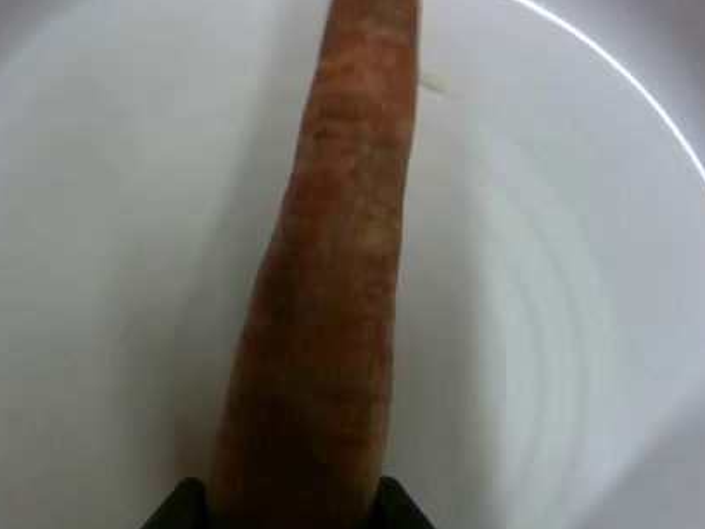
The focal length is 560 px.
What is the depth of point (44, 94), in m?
0.10
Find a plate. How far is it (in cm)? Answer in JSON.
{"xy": [21, 189], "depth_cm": 10.7}
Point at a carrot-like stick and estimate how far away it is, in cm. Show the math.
Location: (306, 410)
Opposite edges: (255, 290), (395, 311)
Apparent size = √((395 − 255)² + (311 − 290)²) = 142 px
Physical size ≈ 2.1 cm
Depth = focal length × physical size / apparent size = 560 × 2.1 / 142 = 8.3 cm
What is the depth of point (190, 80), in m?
0.10
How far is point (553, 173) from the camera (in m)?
0.10
